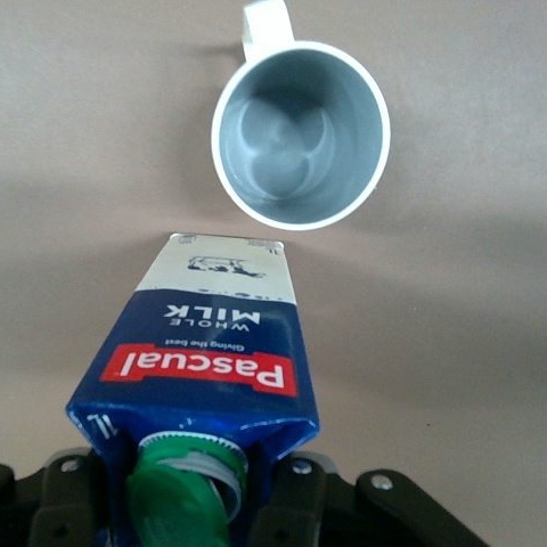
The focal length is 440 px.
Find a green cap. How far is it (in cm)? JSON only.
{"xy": [186, 484], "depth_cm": 10.6}
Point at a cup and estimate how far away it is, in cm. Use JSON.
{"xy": [300, 131], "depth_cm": 29.1}
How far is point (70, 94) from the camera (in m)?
0.29
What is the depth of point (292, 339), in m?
0.15
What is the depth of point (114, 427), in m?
0.12
